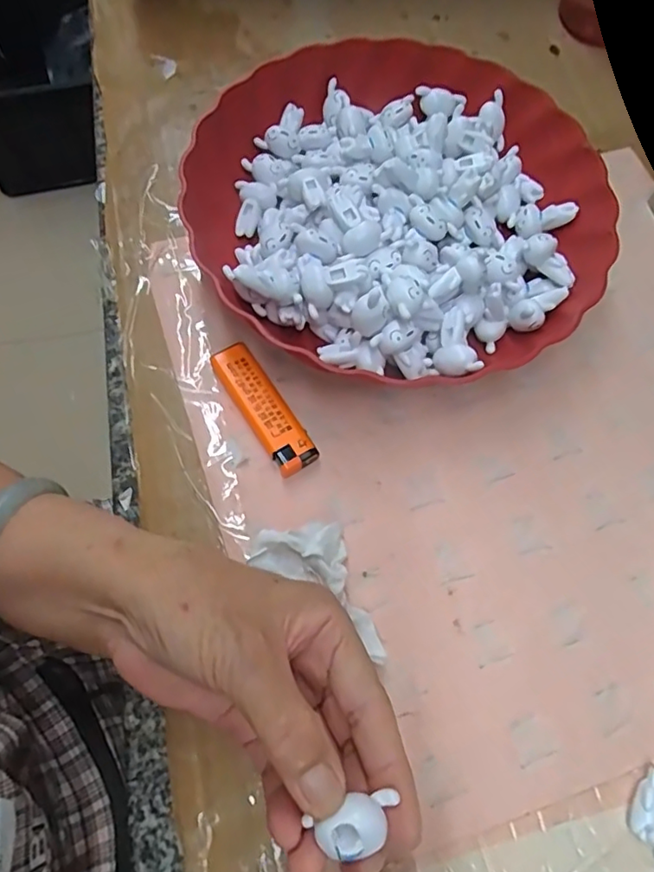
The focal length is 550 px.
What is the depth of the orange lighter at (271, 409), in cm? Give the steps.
Edge pixels: (223, 349), (304, 468)
True span ≈ 8.0 cm
Span in pixels = √((304 - 223)² + (468 - 349)²) = 144 px
Depth = focal length × true span / span in pixels = 550 × 8.0 / 144 = 30.6 cm
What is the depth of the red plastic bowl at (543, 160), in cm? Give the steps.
Edge pixels: (177, 210), (617, 210)
True span ≈ 27.1 cm
Span in pixels = 617 - 177 = 440 px
Depth = focal length × true span / span in pixels = 550 × 27.1 / 440 = 33.9 cm
